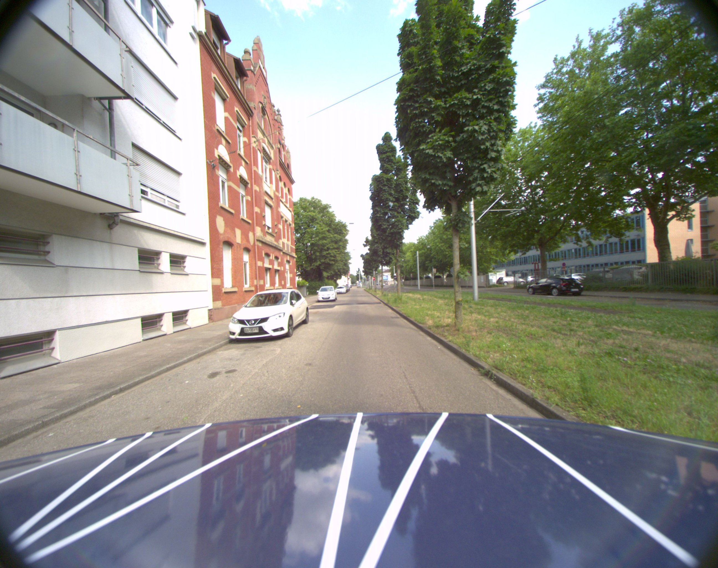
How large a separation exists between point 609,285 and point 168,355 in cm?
2790

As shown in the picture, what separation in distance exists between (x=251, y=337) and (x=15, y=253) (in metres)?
4.74

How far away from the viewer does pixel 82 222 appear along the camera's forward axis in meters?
6.04

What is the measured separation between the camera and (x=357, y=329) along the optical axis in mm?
9277

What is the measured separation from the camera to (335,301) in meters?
24.0

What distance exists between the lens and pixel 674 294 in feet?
50.9

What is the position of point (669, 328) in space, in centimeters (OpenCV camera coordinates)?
(781, 104, 638)

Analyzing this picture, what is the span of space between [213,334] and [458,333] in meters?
8.26

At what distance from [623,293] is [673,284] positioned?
238cm

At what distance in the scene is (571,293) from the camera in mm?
18405

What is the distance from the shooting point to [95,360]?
619cm

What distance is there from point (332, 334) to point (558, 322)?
7.44 meters

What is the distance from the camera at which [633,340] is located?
574 cm

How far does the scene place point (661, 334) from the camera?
235 inches

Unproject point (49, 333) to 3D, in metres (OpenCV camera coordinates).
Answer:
(-6.52, 0.98, 5.28)

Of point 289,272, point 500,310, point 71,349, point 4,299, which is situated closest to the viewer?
point 4,299

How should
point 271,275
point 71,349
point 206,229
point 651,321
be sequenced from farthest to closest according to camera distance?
point 271,275 > point 206,229 > point 651,321 > point 71,349

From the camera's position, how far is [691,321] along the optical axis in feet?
24.2

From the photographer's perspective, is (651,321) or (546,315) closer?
(651,321)

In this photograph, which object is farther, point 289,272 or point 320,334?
point 289,272

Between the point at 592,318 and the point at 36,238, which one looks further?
the point at 592,318

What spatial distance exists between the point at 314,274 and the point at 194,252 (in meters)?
37.1

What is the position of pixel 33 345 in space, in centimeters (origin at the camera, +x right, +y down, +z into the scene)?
(-671, 120, 518)
